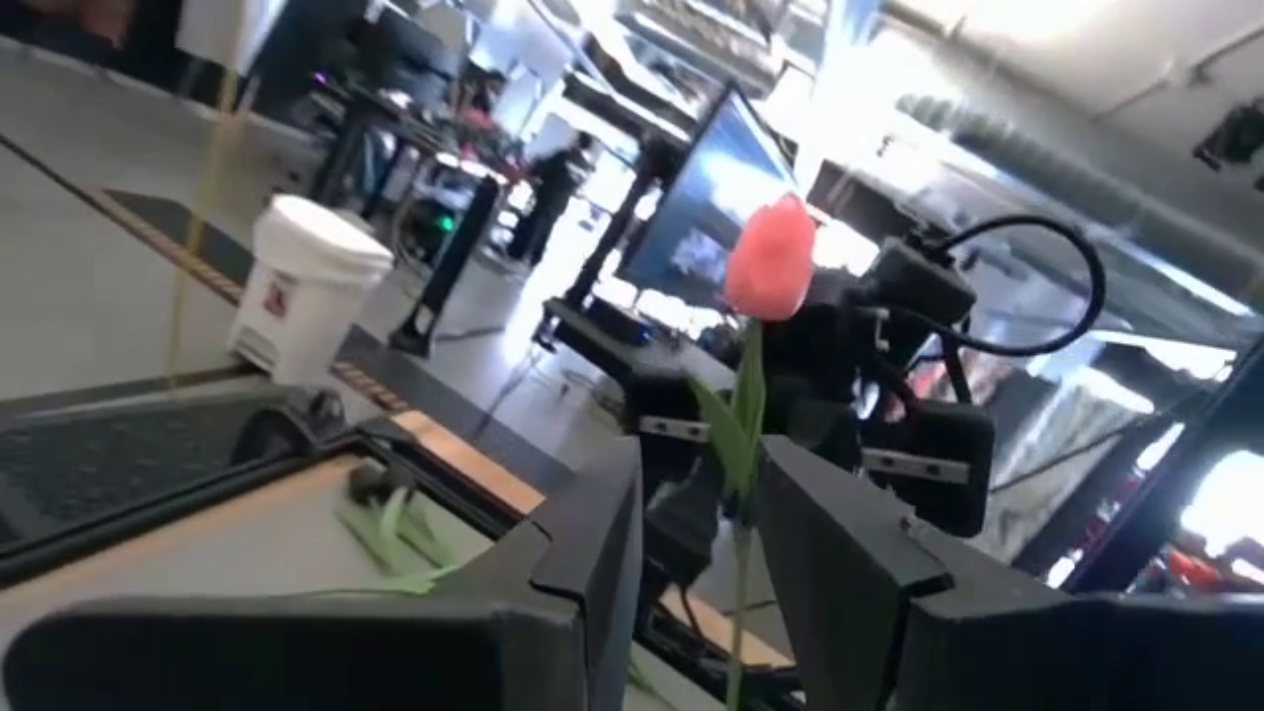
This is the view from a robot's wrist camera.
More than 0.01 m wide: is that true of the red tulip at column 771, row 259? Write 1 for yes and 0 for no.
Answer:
1
